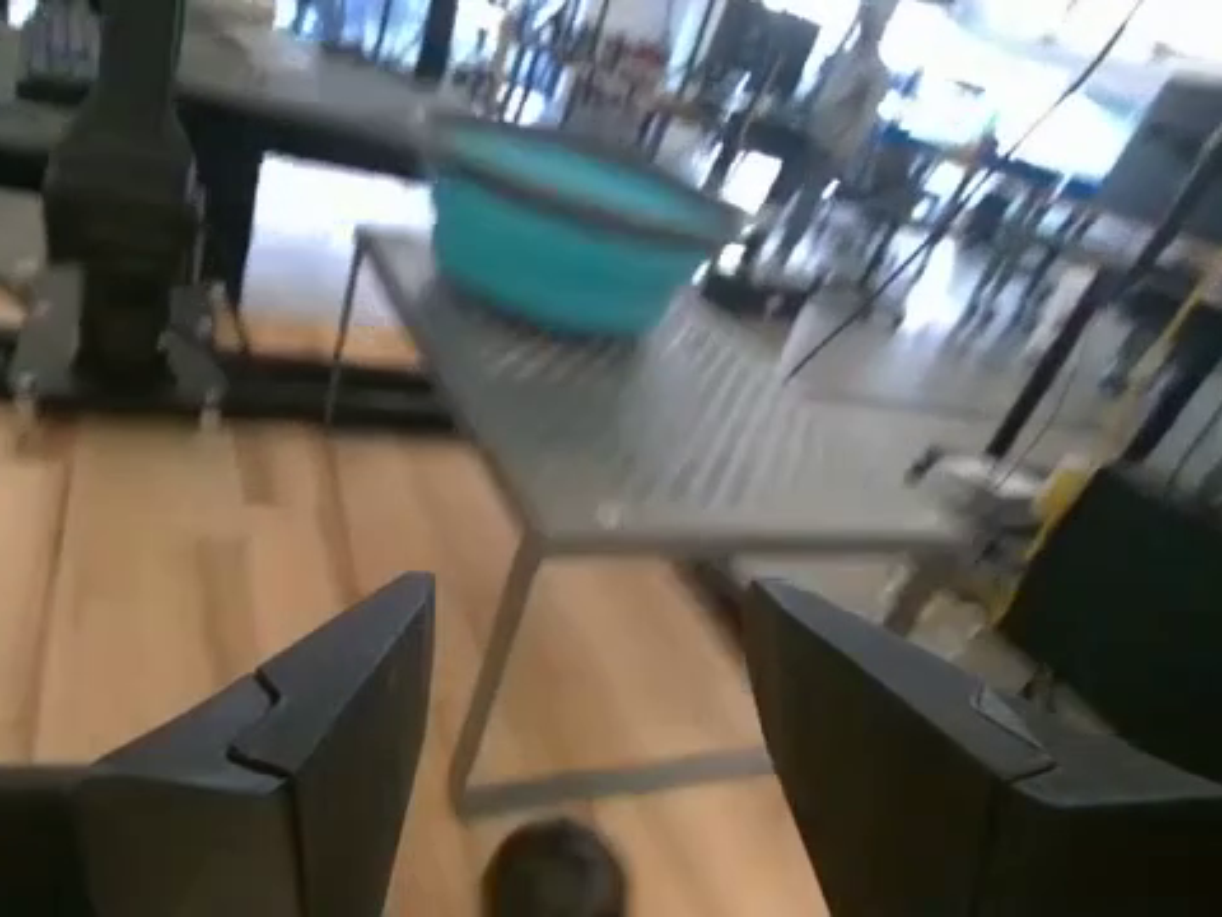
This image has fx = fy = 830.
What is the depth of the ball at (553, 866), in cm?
30.7
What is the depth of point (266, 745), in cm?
6.2
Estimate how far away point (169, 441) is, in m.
0.524
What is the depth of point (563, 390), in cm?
38.3
